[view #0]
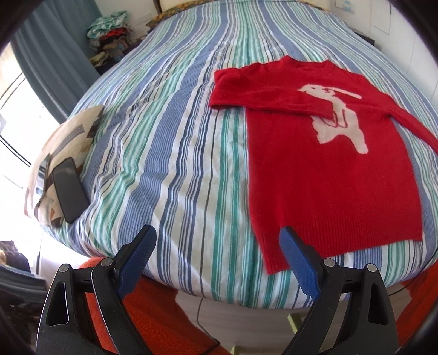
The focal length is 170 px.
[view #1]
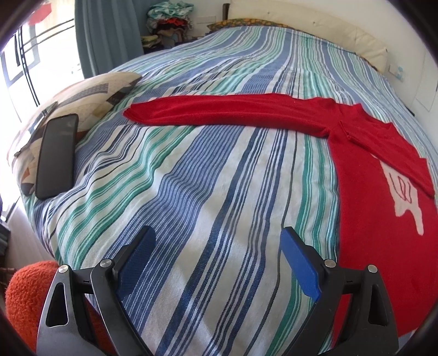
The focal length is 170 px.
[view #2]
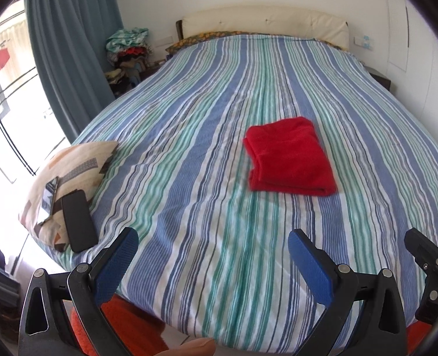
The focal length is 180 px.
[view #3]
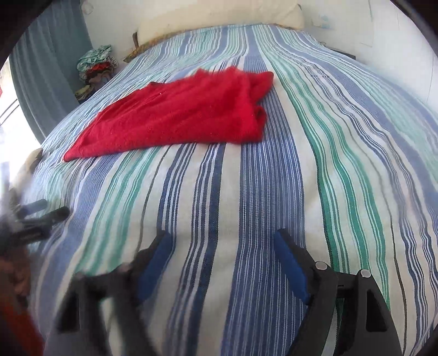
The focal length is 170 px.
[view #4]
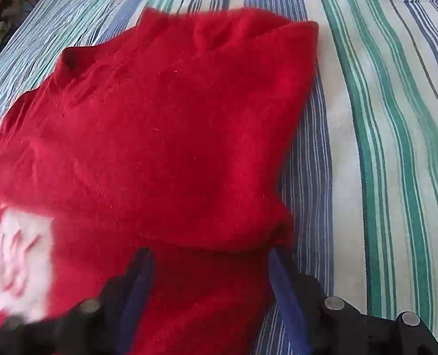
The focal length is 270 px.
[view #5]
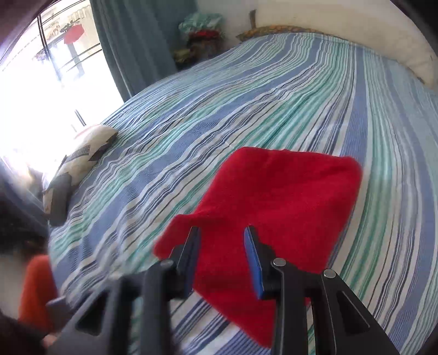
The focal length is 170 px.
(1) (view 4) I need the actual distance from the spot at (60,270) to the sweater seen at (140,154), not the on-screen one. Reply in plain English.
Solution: Taking depth into account, the spot at (60,270) and the sweater seen at (140,154) are 3.4 in apart.
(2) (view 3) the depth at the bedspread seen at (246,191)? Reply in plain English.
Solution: Seen from the camera, the bedspread seen at (246,191) lies at a depth of 4.7 in.
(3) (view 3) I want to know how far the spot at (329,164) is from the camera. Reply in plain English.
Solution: The estimated depth of the spot at (329,164) from the camera is 4.7 in.
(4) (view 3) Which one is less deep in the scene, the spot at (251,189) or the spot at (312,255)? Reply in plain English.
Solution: Of the spot at (312,255) and the spot at (251,189), the one nearer the lens is the spot at (312,255).
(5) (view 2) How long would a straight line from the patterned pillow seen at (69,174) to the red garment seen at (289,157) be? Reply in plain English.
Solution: A string stretched from the patterned pillow seen at (69,174) to the red garment seen at (289,157) would measure 24.1 in.
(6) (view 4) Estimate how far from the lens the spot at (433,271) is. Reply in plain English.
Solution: Seen from the camera, the spot at (433,271) lies at a depth of 3.2 in.
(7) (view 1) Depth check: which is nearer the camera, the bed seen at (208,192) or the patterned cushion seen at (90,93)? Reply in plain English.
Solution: From the camera's viewpoint, the closer of the bed seen at (208,192) and the patterned cushion seen at (90,93) is the bed.
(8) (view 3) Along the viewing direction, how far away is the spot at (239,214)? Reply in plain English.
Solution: The z-distance from the camera to the spot at (239,214) is 4.4 in.
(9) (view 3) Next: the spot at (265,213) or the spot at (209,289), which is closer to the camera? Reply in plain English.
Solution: The nearer to the camera, of the spot at (265,213) and the spot at (209,289), is the spot at (209,289).
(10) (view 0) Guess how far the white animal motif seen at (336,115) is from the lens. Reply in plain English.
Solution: From the lens, the white animal motif seen at (336,115) is about 9.8 in away.
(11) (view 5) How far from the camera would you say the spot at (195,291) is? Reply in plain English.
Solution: The spot at (195,291) sits 6.7 in from the camera.
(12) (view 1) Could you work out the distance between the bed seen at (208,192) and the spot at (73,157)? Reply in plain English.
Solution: A straight line from the bed seen at (208,192) to the spot at (73,157) would be 9.2 in long.
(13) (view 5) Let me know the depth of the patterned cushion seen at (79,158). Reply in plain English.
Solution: Along the camera's viewing axis, the patterned cushion seen at (79,158) is 15.3 in out.
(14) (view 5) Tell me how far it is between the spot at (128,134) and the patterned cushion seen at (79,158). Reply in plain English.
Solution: Measured in 3D, the distance from the spot at (128,134) to the patterned cushion seen at (79,158) is 7.2 in.
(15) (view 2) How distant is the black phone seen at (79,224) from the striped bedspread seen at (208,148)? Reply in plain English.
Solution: From the striped bedspread seen at (208,148) to the black phone seen at (79,224) it is 15.6 in.
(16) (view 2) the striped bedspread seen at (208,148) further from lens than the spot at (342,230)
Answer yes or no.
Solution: Yes.
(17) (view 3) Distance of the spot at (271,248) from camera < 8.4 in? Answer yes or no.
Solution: Yes.
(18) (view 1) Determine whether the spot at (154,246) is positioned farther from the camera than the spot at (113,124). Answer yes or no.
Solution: No.
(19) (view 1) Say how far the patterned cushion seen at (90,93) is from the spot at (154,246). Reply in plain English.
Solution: The distance from the patterned cushion seen at (90,93) to the spot at (154,246) is 15.0 in.
